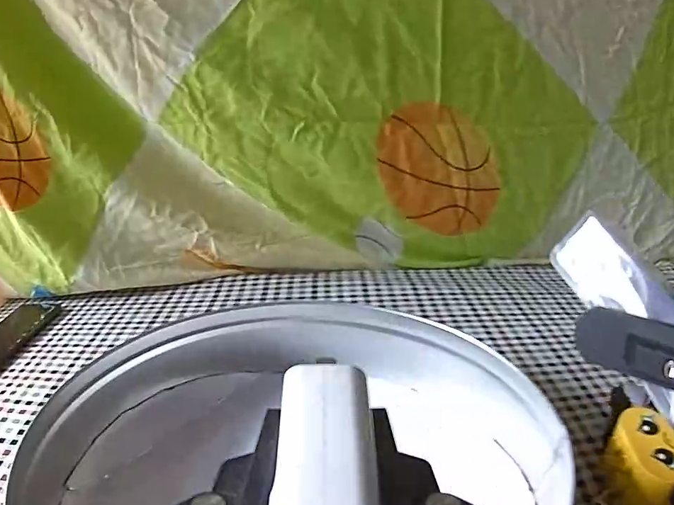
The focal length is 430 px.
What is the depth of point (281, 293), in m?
0.477
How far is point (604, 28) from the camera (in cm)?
38.0
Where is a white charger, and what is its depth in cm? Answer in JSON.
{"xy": [325, 466], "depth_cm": 8.5}
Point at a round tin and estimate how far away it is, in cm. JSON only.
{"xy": [536, 430], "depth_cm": 19.5}
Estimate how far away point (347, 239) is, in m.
0.505
